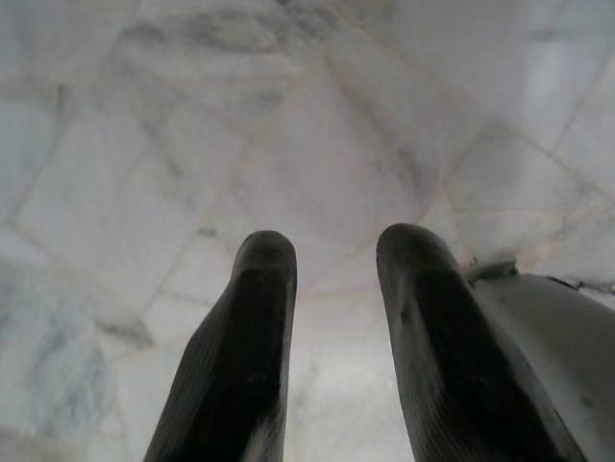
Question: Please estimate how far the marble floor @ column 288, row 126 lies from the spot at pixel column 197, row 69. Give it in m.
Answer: about 0.191 meters

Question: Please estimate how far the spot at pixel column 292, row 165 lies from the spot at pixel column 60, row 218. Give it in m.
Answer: about 0.465 meters

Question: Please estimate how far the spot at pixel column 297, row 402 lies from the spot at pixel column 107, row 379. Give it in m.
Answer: about 0.351 meters

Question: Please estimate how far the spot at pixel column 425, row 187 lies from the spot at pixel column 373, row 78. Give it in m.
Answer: about 0.198 meters

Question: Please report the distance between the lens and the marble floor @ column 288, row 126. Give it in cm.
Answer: about 65.9 centimeters

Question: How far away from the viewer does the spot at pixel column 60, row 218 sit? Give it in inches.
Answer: about 29.4 inches

